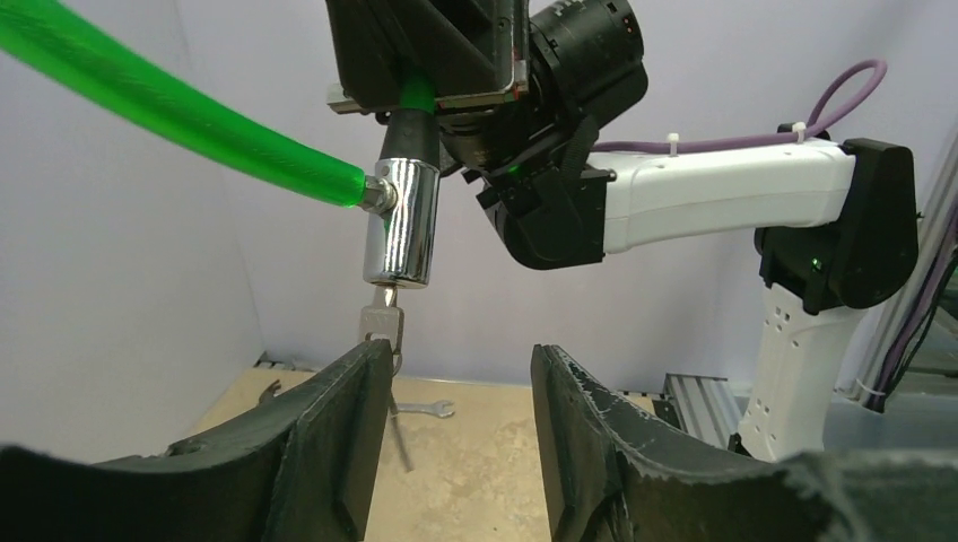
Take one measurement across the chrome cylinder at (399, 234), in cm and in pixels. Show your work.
Real span ~ 3.9 cm
Endpoints: (395, 284), (407, 159)
Span in the image = sqrt((407 - 395)**2 + (284 - 159)**2) = 126 px
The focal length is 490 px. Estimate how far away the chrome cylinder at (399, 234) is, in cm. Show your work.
Depth = focal length * real span / span in the image = 490 * 3.9 / 126 = 15.2 cm
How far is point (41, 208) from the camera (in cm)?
50.4
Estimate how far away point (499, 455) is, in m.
0.685
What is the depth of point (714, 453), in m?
0.069
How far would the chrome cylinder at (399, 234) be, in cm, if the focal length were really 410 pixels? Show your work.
Depth = focal length * real span / span in the image = 410 * 3.9 / 126 = 12.7 cm
